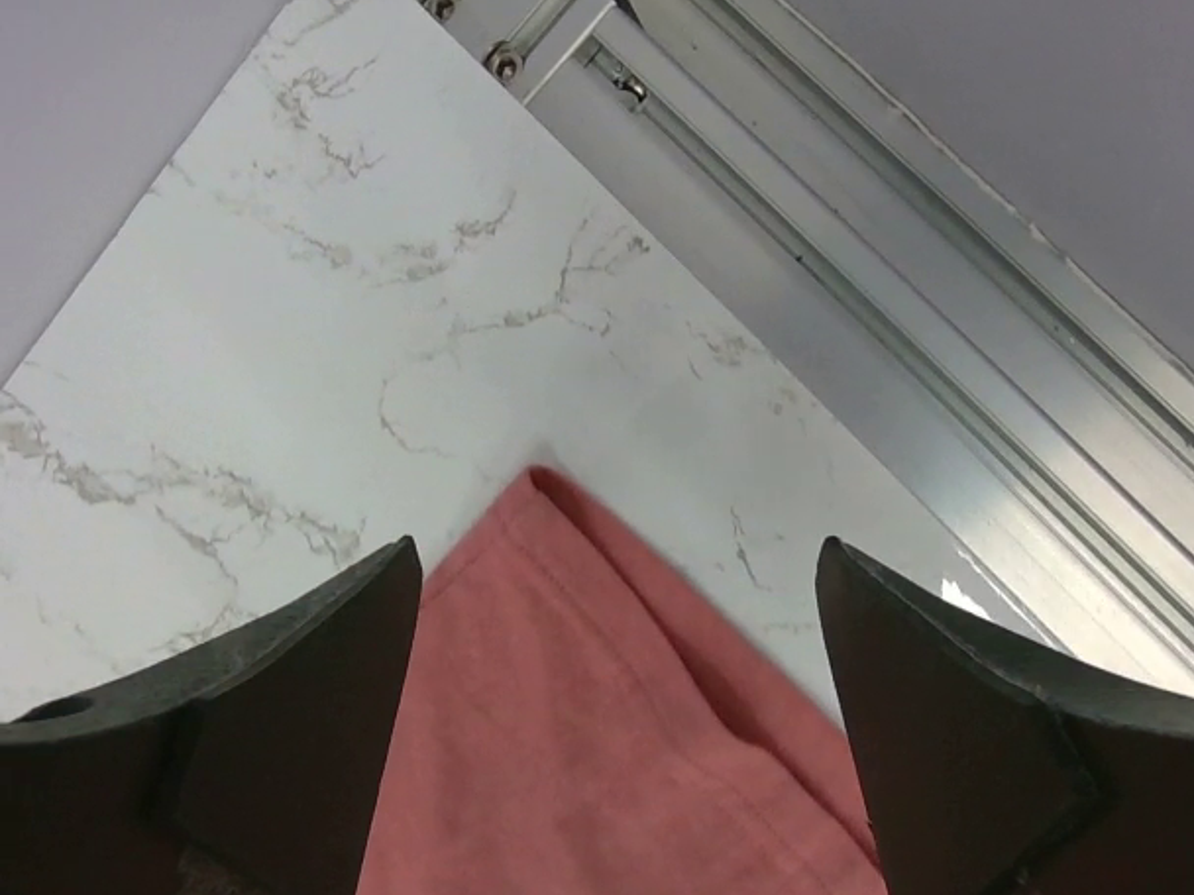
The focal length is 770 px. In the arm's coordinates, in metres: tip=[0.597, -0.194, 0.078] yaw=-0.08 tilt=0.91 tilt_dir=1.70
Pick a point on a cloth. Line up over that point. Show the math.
Cloth: pixel (603, 760)
Spot straight below the gripper: (669, 540)
Offset right in the picture ≈ -0.019 m
Offset up in the picture ≈ -0.061 m
Picture right, in the arm's axes = (cos(yaw), sin(yaw)) = (cos(-0.08), sin(-0.08)) = (0.997, -0.080)
Picture up, in the arm's axes = (-sin(yaw), cos(yaw)) = (0.080, 0.997)
Move = offset right * picture right + offset up * picture up = -0.019 * (0.997, -0.080) + (-0.061) * (0.080, 0.997) = (-0.024, -0.059) m
New position = tip + move = (0.597, -0.194) + (-0.024, -0.059) = (0.573, -0.253) m
Length of the move = sqrt((-0.024)^2 + (-0.059)^2) = 0.064 m
Lined up before moving (within 0.02 m)? 0.064 >= 0.02, so no
